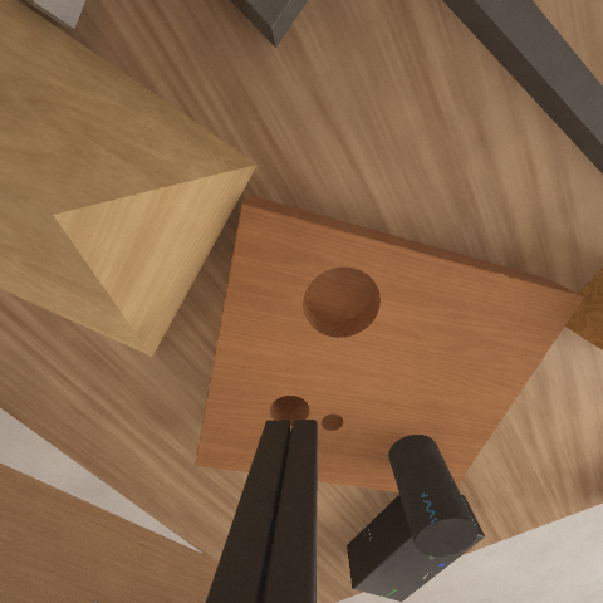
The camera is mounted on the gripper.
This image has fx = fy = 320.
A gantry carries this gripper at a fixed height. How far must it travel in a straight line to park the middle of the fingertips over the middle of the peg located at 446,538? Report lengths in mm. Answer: 129
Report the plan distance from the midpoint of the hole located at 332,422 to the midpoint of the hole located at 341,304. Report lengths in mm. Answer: 85
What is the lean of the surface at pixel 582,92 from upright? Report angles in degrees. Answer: 90
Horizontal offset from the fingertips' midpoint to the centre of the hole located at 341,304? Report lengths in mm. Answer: 30
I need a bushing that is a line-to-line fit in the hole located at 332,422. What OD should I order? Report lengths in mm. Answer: 15
